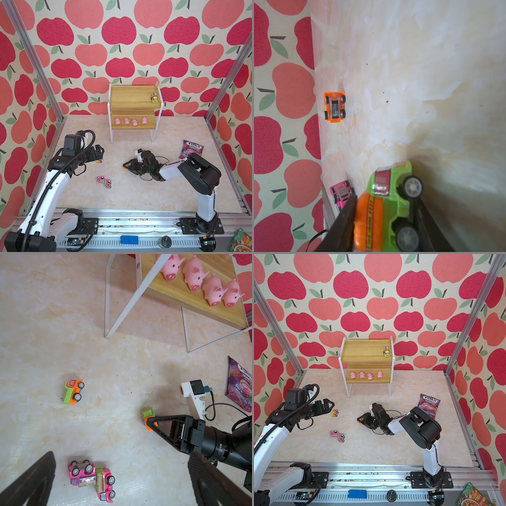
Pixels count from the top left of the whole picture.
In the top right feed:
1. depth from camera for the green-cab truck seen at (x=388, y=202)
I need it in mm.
approximately 83mm
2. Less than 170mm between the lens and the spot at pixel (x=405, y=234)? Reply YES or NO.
YES
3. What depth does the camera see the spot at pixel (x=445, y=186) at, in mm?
approximately 80mm
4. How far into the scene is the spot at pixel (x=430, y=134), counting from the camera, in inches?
approximately 3.3in
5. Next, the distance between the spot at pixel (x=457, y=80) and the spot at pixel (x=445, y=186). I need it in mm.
approximately 54mm
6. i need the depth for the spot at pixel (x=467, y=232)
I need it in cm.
approximately 7.2cm
